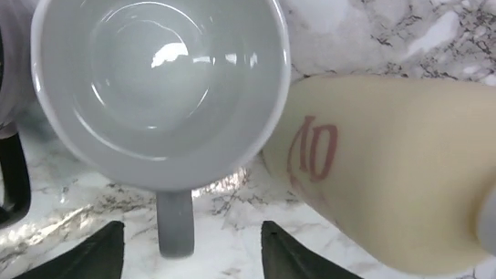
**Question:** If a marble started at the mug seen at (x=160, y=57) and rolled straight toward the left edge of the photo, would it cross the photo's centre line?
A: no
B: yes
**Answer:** A

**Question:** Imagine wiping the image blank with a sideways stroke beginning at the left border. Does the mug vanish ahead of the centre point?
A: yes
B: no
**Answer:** A

